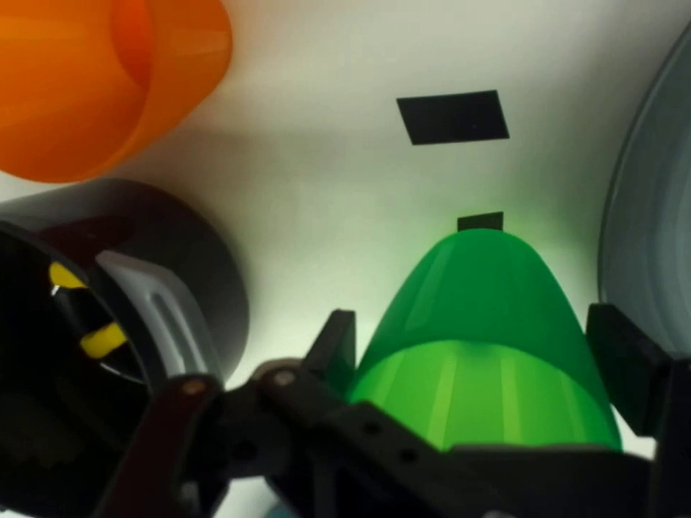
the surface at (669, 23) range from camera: 17.4 cm
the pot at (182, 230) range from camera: 20.5 cm
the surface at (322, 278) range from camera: 23.7 cm
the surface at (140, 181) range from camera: 23.7 cm
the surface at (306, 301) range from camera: 24.4 cm
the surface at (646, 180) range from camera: 17.7 cm
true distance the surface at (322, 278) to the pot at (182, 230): 6.5 cm
